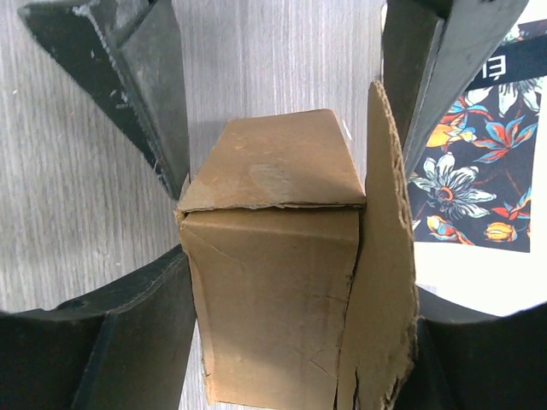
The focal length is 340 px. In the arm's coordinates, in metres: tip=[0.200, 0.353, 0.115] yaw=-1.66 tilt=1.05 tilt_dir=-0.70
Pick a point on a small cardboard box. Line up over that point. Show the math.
Small cardboard box: pixel (302, 275)
Where the gripper would land: (161, 222)
Offset right in the picture: about -0.020 m, ignoring height (the point only appears right of the landing spot because of the viewpoint)
Offset up in the picture: about -0.002 m
Picture right, in the arm's axes = (cos(yaw), sin(yaw)) = (cos(-1.66), sin(-1.66)) = (-0.089, -0.996)
Picture up, in the arm's axes = (-sin(yaw), cos(yaw)) = (0.996, -0.089)
Move = offset right * picture right + offset up * picture up = -0.020 * (-0.089, -0.996) + (-0.002) * (0.996, -0.089) = (0.000, 0.020) m
New position = tip + move = (0.200, 0.353) + (0.000, 0.020) = (0.200, 0.373) m
Distance to move = sqrt(0.000^2 + 0.020^2) = 0.02000 m
Lined up already (within 0.02 m)? 0.02000 >= 0.02, so no
